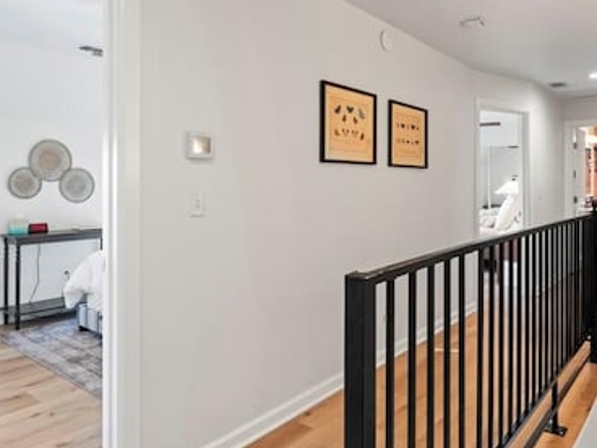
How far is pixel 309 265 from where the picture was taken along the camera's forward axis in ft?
9.02

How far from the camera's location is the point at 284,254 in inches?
102

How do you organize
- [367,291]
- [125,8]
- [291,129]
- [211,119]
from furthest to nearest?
[291,129], [211,119], [125,8], [367,291]

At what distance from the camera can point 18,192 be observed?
459 cm

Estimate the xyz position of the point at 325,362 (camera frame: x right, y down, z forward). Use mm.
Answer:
(160, 796, 2914)

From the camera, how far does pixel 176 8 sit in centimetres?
198

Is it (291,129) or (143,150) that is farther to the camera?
(291,129)

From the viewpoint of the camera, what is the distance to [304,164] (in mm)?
2678

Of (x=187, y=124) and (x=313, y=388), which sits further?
(x=313, y=388)

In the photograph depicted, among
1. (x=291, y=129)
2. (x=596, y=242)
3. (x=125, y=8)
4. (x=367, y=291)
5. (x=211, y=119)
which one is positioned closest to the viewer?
(x=367, y=291)

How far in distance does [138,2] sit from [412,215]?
2482mm

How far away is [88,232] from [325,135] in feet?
10.1

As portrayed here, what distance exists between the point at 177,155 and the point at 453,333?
2.87 meters

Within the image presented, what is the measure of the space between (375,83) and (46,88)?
10.2 feet

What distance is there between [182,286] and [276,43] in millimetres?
1285

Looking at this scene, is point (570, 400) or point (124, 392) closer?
point (124, 392)

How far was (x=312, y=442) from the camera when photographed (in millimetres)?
2408

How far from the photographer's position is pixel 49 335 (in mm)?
4166

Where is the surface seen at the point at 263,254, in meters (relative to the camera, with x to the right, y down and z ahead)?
(-0.17, 0.14, 2.46)

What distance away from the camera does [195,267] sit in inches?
84.1

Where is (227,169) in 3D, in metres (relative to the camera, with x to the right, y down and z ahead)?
(-0.32, -0.25, 2.25)

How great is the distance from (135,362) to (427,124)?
2794 millimetres

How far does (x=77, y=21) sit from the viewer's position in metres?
3.55
